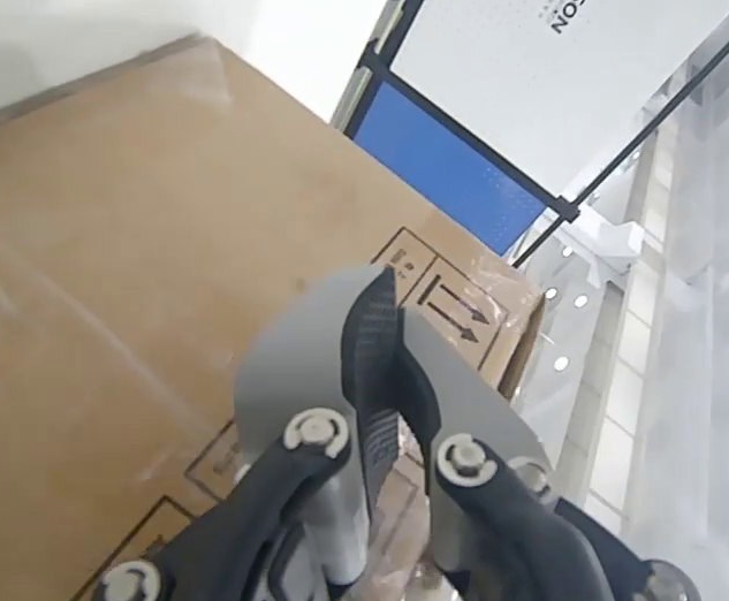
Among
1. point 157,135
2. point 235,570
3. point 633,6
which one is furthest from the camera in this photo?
point 633,6

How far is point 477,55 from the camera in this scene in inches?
85.67

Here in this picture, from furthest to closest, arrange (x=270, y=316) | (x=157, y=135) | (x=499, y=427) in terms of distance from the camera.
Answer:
1. (x=157, y=135)
2. (x=270, y=316)
3. (x=499, y=427)

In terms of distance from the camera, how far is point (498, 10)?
2.045 metres

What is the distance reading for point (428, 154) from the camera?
2530 millimetres

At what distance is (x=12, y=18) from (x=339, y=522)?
14.1 cm

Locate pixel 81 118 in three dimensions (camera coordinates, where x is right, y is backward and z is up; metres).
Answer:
(-0.077, -0.152, 0.050)

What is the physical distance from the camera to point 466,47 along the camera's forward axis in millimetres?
2175

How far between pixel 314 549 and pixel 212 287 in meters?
0.070

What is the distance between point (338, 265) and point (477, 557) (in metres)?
0.088

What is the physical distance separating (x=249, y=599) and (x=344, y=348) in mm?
48

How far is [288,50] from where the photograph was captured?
10.88 inches

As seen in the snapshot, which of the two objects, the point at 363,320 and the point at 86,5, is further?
the point at 86,5

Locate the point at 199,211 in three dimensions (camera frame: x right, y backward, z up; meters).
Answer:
(-0.043, -0.149, 0.024)

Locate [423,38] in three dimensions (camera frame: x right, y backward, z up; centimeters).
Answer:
(23.8, -223.3, 106.3)

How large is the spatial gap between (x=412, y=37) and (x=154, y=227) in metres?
2.372

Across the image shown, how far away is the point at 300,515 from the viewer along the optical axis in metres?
0.085

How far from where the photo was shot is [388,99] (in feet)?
8.063

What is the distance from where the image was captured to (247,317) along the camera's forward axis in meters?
0.135

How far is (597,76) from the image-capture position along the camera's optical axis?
2025 millimetres

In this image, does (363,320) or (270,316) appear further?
(270,316)

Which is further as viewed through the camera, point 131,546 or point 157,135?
point 157,135

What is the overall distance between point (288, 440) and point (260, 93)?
5.20 inches
